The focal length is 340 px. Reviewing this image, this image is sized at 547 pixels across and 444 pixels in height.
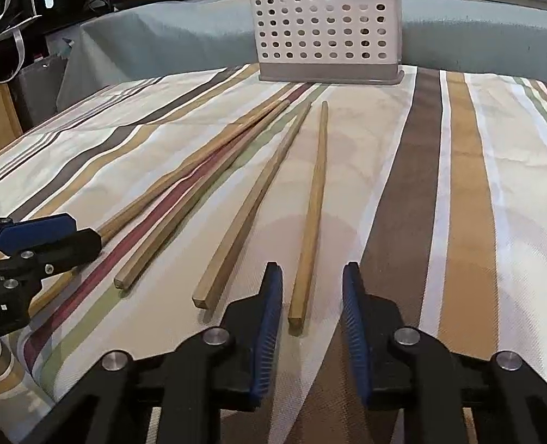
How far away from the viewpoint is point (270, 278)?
0.11 m

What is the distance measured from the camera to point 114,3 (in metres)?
0.69

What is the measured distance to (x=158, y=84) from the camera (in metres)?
0.50

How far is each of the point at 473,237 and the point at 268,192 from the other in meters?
0.12

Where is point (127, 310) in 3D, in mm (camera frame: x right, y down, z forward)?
(-69, 42, 143)

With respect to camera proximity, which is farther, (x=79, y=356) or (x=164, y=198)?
(x=164, y=198)

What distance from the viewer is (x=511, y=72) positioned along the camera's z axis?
14.77 inches

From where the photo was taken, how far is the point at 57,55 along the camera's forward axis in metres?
0.83

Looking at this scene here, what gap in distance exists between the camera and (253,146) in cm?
25.4

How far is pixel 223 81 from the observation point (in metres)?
0.44

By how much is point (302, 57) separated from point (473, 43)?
26.8cm

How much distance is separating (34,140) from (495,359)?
55.5 centimetres

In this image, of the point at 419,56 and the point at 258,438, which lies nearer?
the point at 258,438

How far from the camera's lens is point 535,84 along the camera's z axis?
0.999 ft

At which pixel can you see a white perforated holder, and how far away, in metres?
(329, 24), 0.325 metres

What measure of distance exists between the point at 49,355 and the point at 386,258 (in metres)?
0.17

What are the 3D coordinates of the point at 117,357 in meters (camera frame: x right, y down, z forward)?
(-0.039, 0.033, 0.071)
